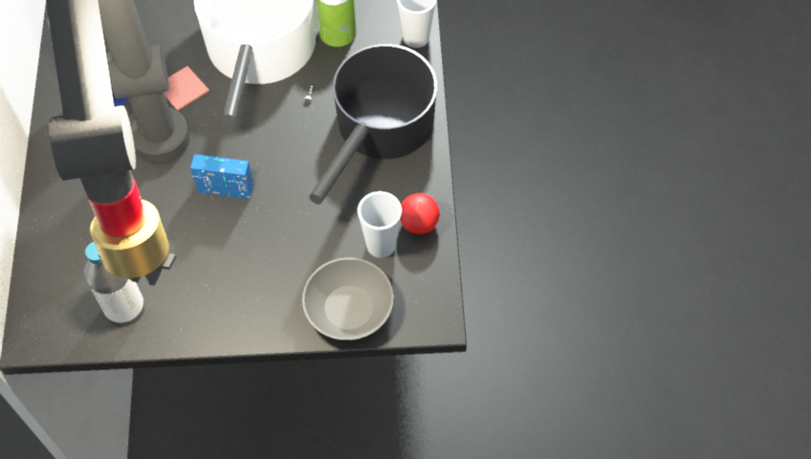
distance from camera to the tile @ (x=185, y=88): 2.0 m
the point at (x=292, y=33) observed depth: 1.9 m
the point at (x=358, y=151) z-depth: 1.9 m
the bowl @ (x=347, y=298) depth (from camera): 1.8 m
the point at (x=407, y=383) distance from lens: 2.7 m
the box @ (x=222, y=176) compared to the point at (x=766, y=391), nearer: The box @ (x=222, y=176)
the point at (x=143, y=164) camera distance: 1.9 m
